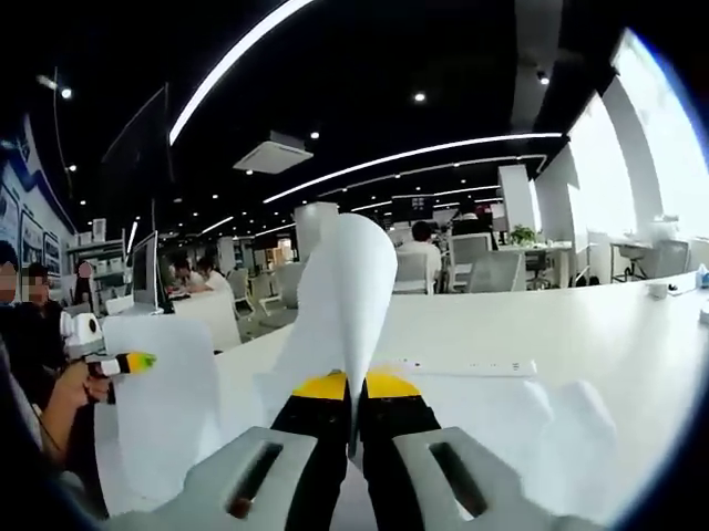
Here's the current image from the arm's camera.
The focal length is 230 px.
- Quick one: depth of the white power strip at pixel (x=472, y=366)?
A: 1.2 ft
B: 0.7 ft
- A: 1.2 ft
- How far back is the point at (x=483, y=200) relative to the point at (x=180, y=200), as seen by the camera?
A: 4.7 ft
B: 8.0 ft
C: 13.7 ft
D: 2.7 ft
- A: 4.7 ft
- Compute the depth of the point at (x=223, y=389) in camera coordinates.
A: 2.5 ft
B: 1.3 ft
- B: 1.3 ft
